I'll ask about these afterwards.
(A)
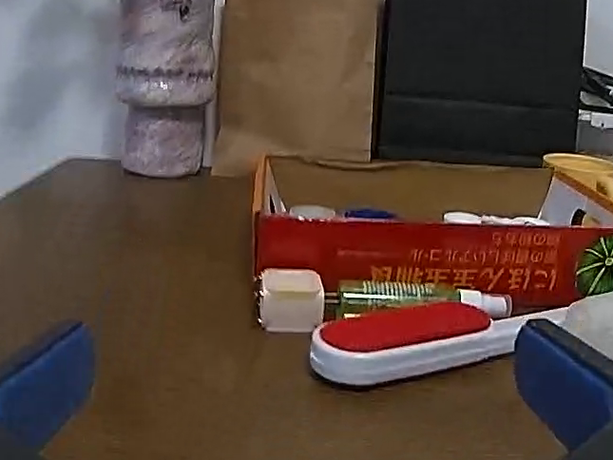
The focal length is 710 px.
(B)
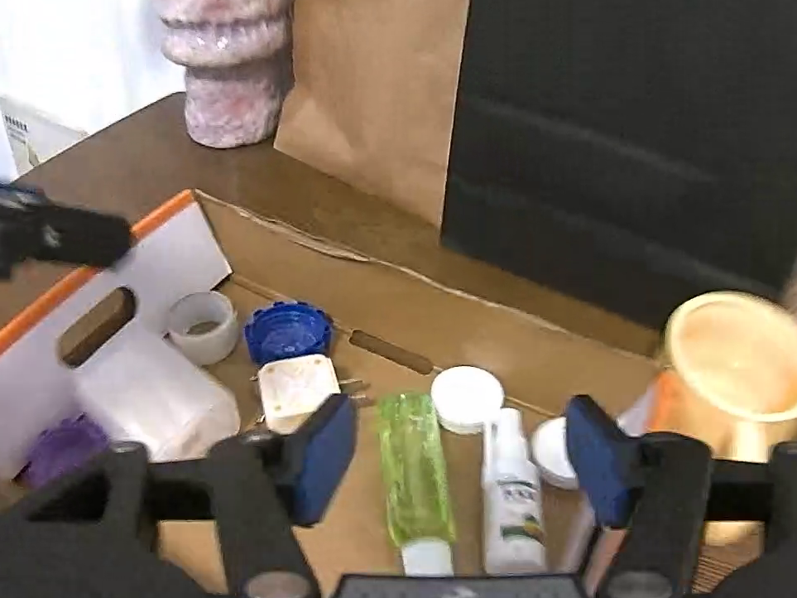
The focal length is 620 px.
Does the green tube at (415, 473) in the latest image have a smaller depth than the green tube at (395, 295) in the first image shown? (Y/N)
Y
